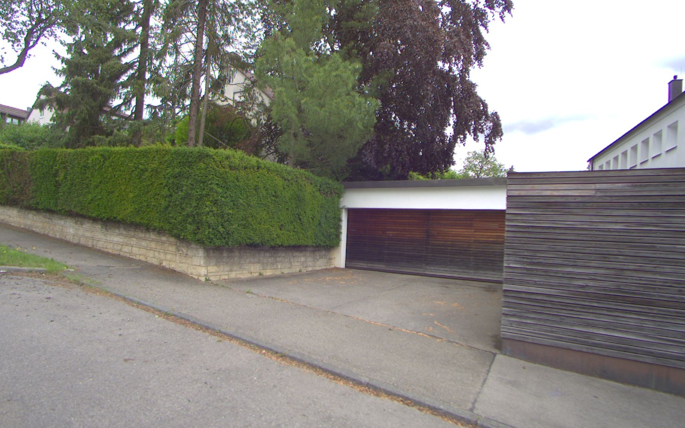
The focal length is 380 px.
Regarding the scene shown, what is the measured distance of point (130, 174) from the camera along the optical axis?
27.1ft

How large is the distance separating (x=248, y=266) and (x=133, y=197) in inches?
113

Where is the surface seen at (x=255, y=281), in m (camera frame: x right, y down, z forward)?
(-1.91, 1.44, 8.23)

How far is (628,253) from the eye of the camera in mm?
4287

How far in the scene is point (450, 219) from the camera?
35.8ft

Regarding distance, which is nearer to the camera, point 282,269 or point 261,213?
point 261,213

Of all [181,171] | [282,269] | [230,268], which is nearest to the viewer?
[181,171]

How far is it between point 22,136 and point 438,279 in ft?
102

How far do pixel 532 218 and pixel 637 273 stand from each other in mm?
1200

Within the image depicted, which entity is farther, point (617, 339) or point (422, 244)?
point (422, 244)

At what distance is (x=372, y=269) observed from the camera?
1202cm

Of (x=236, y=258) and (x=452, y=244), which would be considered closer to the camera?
(x=236, y=258)

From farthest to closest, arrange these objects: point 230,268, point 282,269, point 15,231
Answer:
1. point 15,231
2. point 282,269
3. point 230,268

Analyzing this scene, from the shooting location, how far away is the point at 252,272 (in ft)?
28.6

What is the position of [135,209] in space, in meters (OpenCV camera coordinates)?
(-4.57, -0.09, 8.21)

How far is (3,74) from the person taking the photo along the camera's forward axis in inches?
324

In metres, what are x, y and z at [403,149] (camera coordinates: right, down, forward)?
(2.16, -2.18, 13.42)

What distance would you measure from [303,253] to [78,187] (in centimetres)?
588

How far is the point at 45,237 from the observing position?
10372mm

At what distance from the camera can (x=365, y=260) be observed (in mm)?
12114

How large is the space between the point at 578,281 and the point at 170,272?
281 inches

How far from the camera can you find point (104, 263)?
7.81 metres

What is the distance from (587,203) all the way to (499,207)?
5.68 meters
